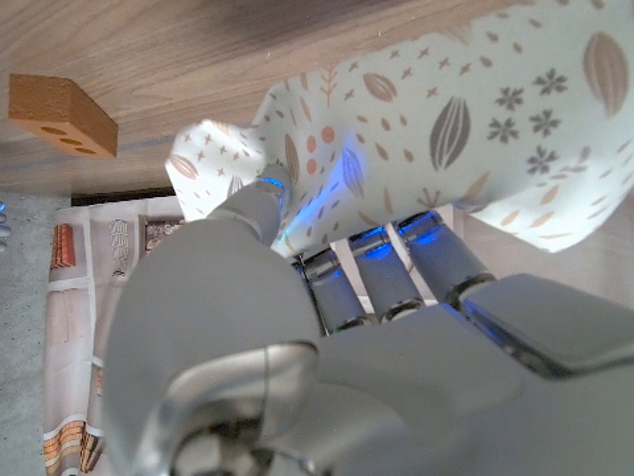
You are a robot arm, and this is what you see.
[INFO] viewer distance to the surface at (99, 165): 20in.
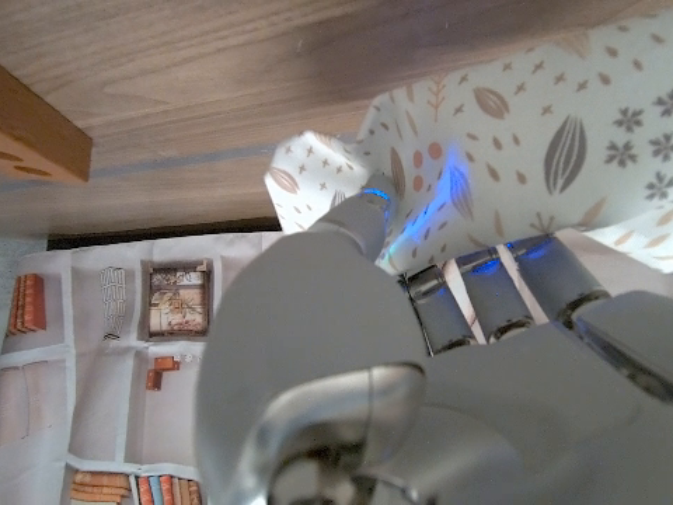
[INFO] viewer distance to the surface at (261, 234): 22in.
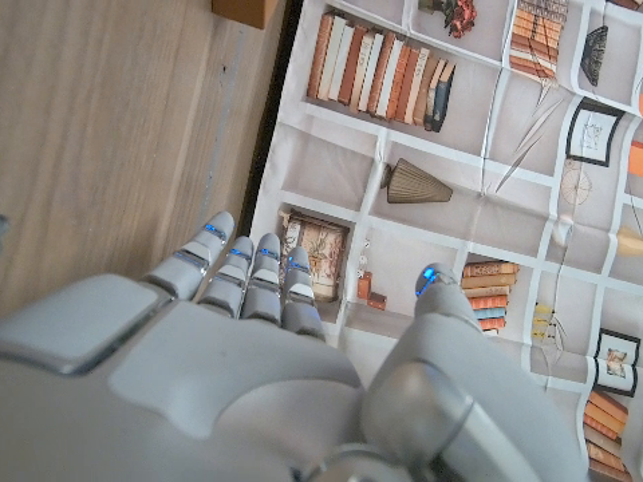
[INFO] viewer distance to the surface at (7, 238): 4in.
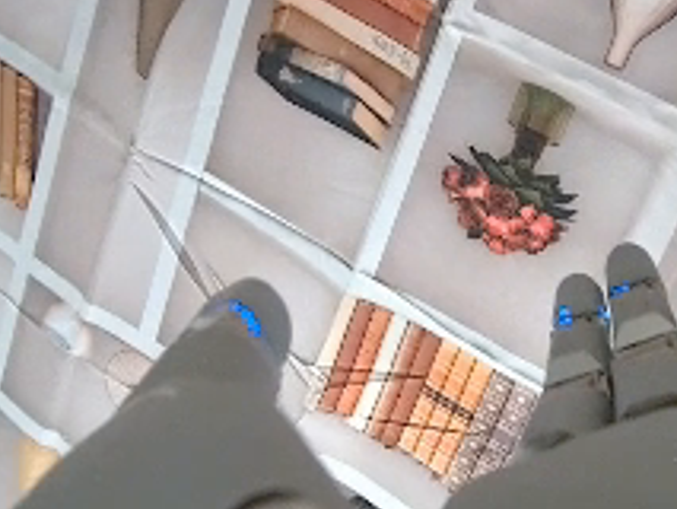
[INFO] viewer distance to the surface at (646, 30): 17in.
